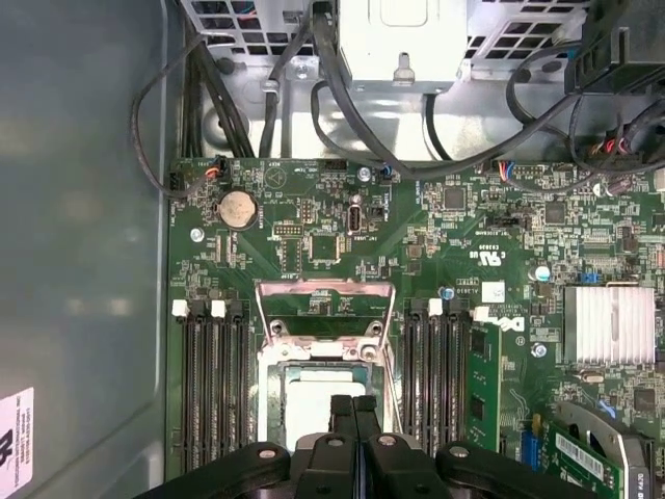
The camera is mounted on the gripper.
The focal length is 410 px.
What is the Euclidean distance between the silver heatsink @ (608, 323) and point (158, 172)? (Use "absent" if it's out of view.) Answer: 25.9cm.
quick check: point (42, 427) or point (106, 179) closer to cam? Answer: Point (42, 427).
